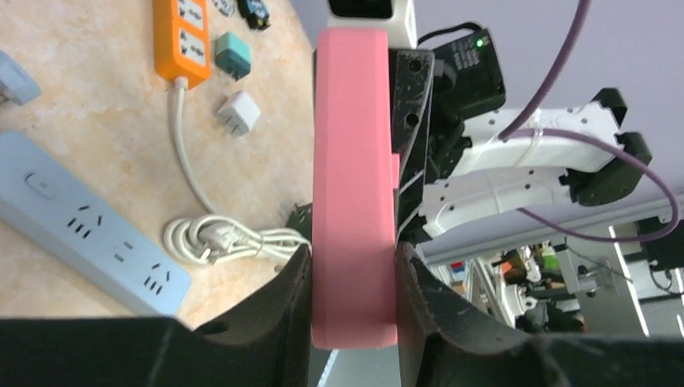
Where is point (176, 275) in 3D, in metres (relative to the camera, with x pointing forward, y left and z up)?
(0.346, 0.141, -0.070)

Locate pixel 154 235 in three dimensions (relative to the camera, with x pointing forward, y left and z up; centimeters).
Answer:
(37.3, 17.1, -3.9)

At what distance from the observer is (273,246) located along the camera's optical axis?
47.3 centimetres

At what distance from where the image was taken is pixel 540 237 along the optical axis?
868mm

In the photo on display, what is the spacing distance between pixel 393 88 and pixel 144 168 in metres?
0.261

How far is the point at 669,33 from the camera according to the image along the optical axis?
2.060 ft

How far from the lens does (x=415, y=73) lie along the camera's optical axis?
24.4 centimetres

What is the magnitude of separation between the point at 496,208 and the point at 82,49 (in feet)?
1.598

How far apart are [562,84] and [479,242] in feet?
1.319

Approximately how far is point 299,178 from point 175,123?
224 mm

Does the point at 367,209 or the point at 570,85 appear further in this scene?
the point at 570,85

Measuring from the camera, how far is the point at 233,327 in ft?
0.249

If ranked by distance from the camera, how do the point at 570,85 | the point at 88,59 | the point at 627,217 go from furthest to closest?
the point at 627,217 > the point at 570,85 > the point at 88,59

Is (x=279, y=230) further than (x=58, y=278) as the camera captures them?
Yes

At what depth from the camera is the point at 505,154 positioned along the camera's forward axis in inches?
16.21

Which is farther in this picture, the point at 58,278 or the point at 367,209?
the point at 58,278

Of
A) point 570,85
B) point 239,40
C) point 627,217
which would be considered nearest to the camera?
point 239,40

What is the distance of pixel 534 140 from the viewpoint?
1.327 feet

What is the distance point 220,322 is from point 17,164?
0.899 feet

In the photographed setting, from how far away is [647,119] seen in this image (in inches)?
27.47

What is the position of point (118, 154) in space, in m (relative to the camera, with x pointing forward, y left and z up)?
(0.367, 0.200, 0.035)

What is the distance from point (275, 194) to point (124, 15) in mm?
260

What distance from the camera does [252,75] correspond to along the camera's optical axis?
0.586 m
